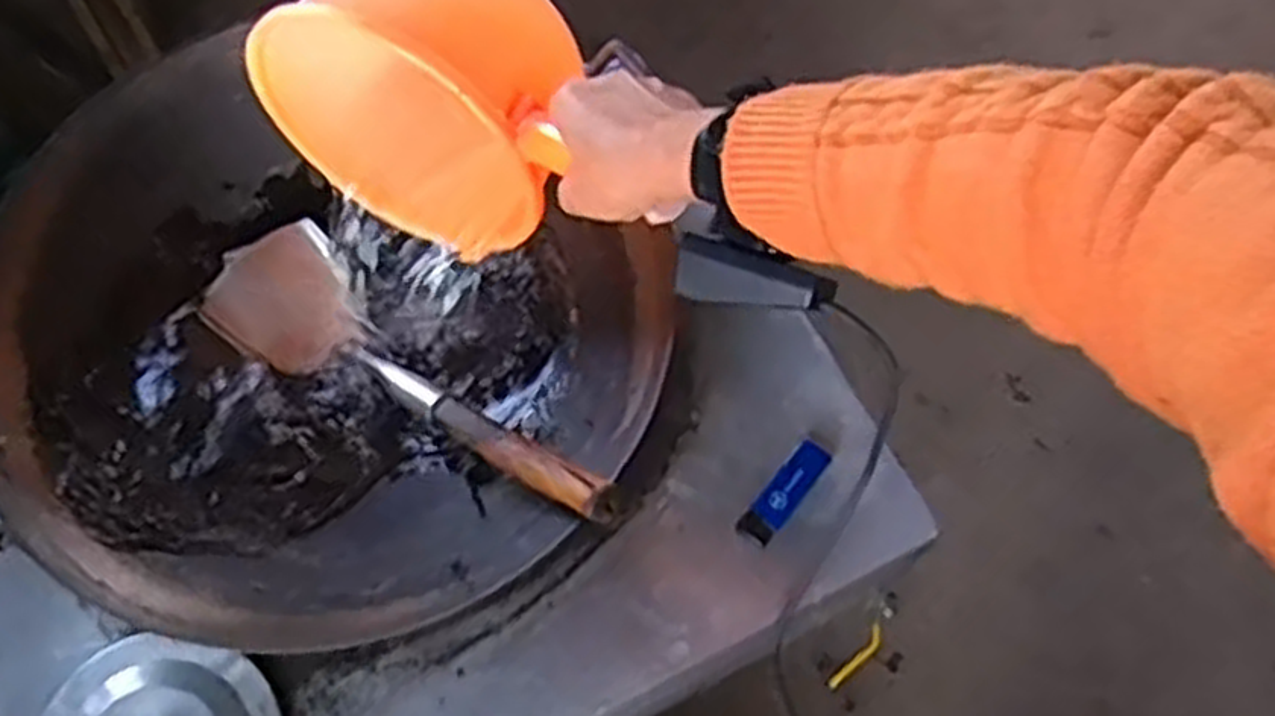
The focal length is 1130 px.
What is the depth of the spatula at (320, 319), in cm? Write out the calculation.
Opposite edges: (272, 233), (605, 525)
Actual span ≈ 28.1 cm
Span in pixels = √((605 − 272)² + (525 − 233)²) = 443 px
Depth = focal length × actual span ÷ span in pixels = 1130 × 28.1 ÷ 443 = 71.7 cm
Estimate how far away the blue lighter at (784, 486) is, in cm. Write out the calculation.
Opposite edges: (822, 446), (749, 537)
Actual span ≈ 7.4 cm
Span in pixels = √((822 − 749)² + (537 − 446)²) = 117 px
Depth = focal length × actual span ÷ span in pixels = 1130 × 7.4 ÷ 117 = 71.5 cm
